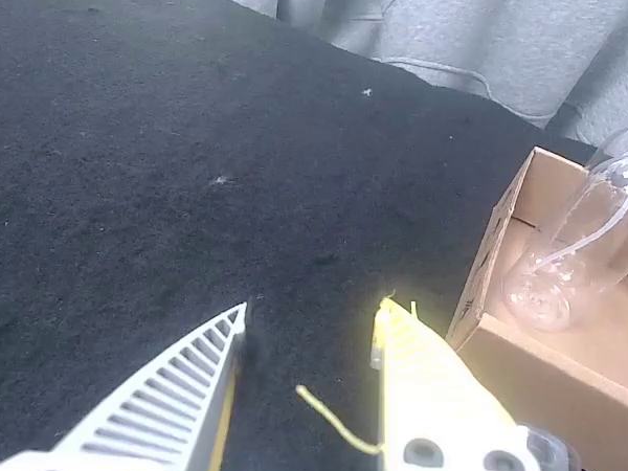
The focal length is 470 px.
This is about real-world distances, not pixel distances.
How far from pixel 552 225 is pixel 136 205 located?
23.0cm

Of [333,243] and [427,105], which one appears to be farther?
[427,105]

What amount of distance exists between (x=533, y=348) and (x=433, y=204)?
139mm

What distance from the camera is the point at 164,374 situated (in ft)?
0.320

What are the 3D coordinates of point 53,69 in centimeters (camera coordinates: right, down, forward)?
(-18.1, -11.5, 32.7)

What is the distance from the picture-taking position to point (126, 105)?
12.45 inches

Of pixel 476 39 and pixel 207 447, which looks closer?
pixel 207 447

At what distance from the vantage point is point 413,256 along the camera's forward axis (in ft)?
0.898

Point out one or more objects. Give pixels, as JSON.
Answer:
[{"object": "cardboard box", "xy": [497, 250]}]

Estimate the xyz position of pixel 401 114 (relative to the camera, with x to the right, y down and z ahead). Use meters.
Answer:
(0.068, -0.094, 0.369)

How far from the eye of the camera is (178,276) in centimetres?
23.5

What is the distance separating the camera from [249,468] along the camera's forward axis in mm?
184

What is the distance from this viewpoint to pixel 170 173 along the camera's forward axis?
282 mm

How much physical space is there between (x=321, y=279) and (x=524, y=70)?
1.540 feet

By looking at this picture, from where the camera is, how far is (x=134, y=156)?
285mm

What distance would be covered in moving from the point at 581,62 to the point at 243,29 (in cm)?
39.9

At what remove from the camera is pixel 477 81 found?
23.92 inches
